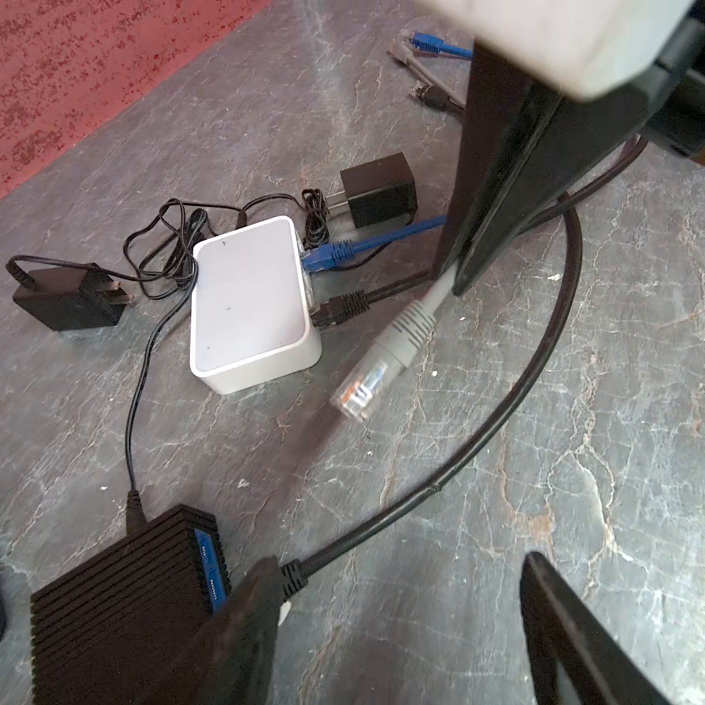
Question: For a narrow frame that holds only half the photo, right or left, which half should go in so the plug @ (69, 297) is included?
Answer: left

Question: Would a gripper starting at the right edge of the image have more or less risk of hitting the plug than one at the left edge?
Answer: less

